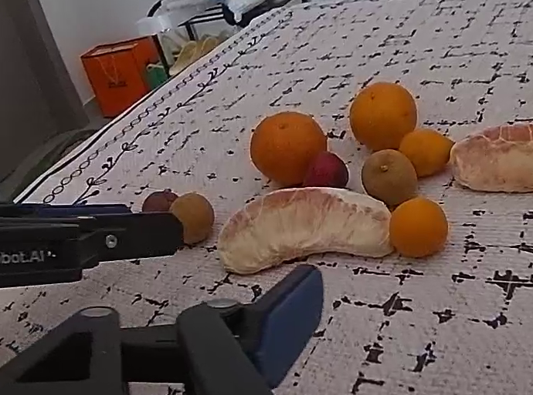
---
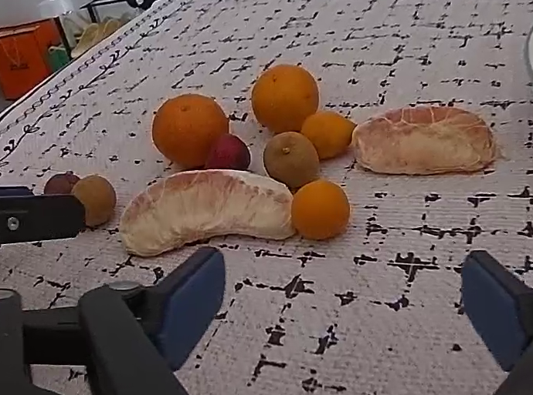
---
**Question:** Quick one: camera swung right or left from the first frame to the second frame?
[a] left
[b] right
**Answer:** [b]

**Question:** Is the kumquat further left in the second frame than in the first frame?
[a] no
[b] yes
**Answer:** [b]

